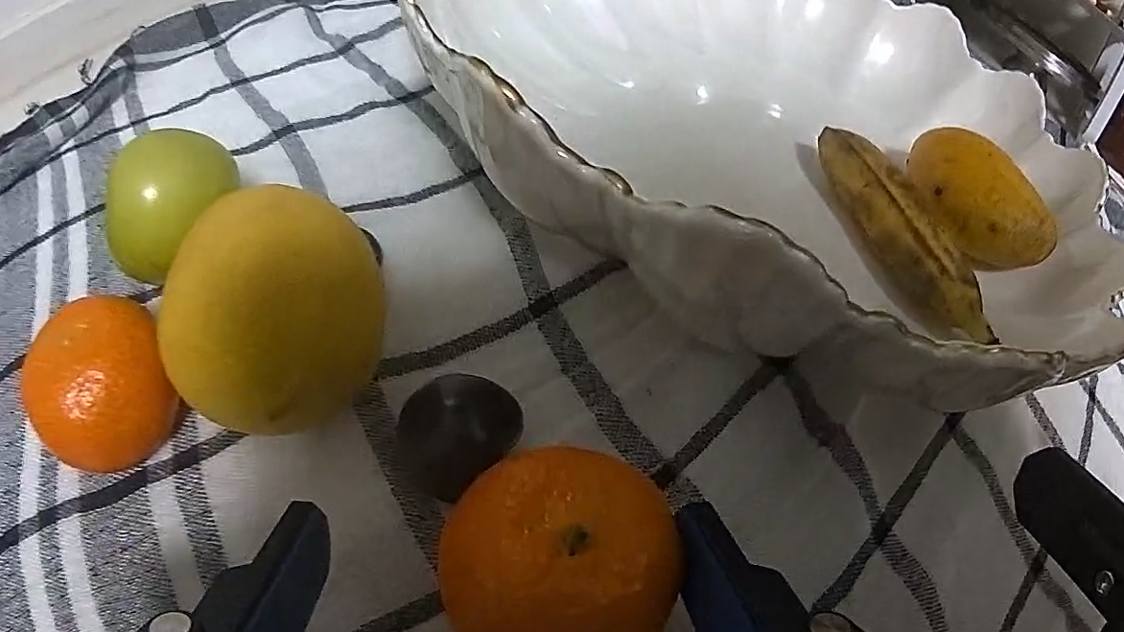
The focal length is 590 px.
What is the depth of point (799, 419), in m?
0.149
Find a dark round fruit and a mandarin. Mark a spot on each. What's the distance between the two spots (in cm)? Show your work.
Dark round fruit: at (456, 435), depth ≈ 12.6 cm
Mandarin: at (96, 384), depth ≈ 11.5 cm
Gap in the image plane ≈ 8.6 cm
Depth gap = 12.6 - 11.5 = 1.1 cm
Distance = √(gap in the image plane² + depth gap²) = √(8.6² + 1.1²) = 8.7 cm
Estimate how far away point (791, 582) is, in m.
0.124
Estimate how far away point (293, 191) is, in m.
0.128
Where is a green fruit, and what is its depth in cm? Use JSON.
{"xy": [170, 198], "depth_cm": 14.1}
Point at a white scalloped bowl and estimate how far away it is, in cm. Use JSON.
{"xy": [696, 23], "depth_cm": 24.7}
